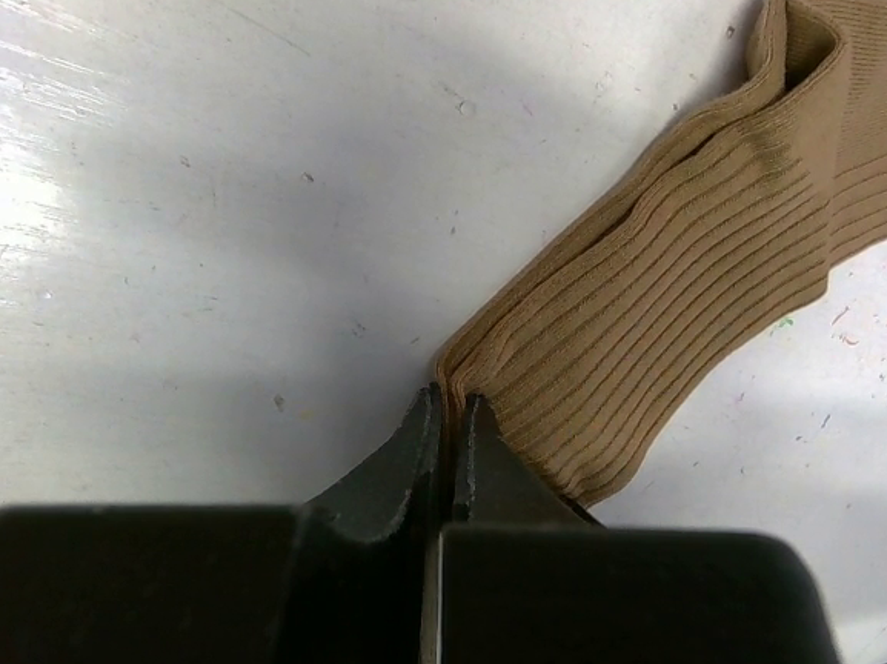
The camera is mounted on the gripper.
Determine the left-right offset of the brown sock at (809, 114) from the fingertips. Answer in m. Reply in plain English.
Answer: Laterally, the brown sock at (809, 114) lies away from the gripper tips by 0.091 m right.
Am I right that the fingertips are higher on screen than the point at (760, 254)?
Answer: No.
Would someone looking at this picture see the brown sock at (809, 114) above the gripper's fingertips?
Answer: Yes.
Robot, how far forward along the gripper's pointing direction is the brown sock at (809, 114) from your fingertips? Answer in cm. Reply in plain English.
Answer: Looking down the gripper's axis, the fingertips are behind the brown sock at (809, 114) by 6.5 cm.
